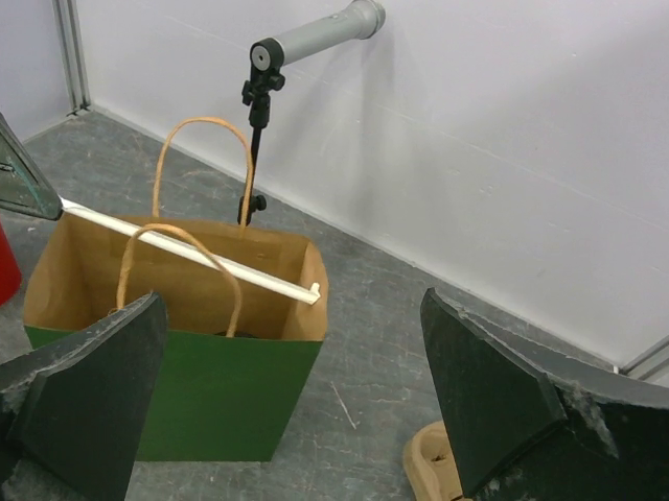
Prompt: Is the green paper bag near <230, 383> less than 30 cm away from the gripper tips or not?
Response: Yes.

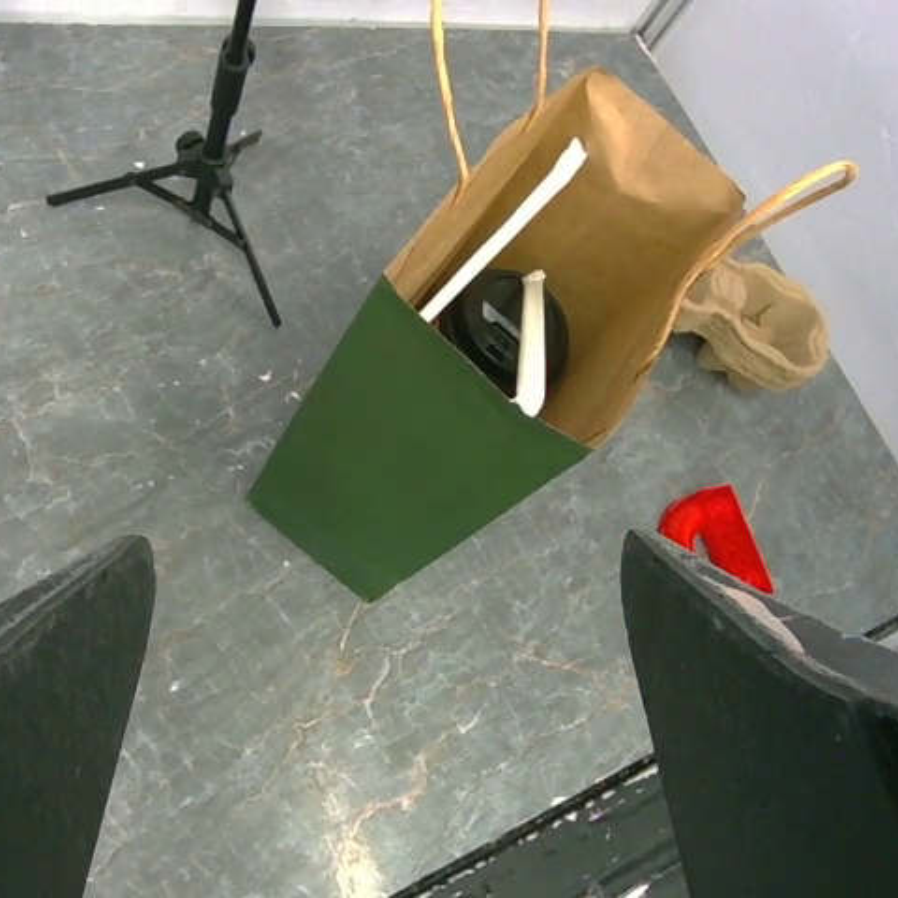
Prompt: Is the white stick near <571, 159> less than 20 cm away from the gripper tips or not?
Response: No.

